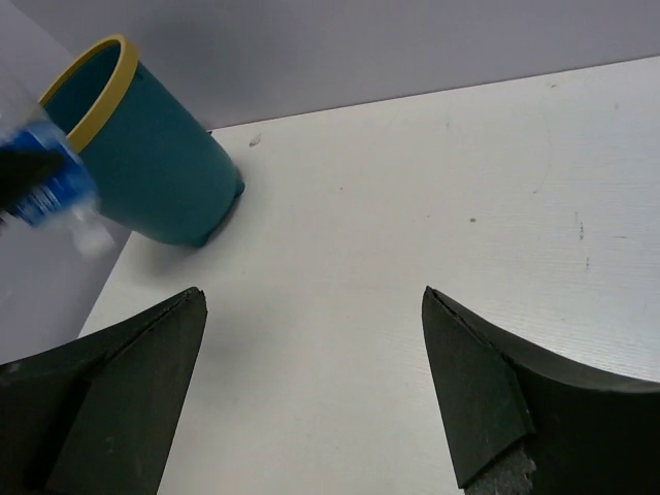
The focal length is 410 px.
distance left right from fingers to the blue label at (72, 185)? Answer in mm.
Maybe 217 millimeters to the left.
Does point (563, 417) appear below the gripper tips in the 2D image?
Yes.
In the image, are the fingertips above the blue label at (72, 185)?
No.
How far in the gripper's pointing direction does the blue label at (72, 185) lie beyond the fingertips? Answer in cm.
Looks like 18.0 centimeters.
